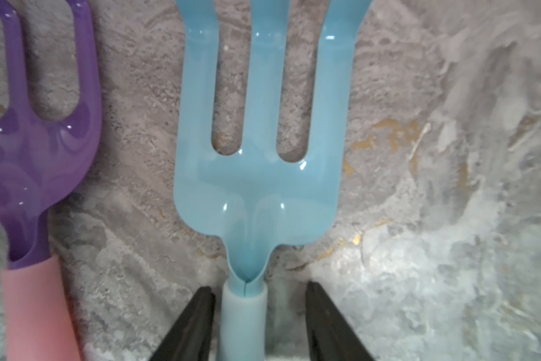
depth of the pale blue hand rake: 9 centimeters
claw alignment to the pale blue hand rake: left 0 centimeters and up 4 centimeters
